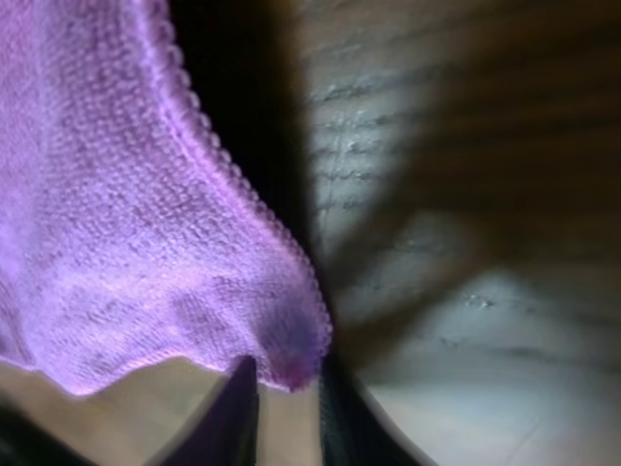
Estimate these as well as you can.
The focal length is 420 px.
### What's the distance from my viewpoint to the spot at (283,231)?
approx. 7.3 centimetres

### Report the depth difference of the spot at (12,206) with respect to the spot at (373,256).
approx. 4.8 centimetres

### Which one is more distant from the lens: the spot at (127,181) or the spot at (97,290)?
the spot at (97,290)

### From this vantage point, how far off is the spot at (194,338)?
approx. 10.6 centimetres

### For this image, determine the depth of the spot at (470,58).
approx. 4.7 centimetres

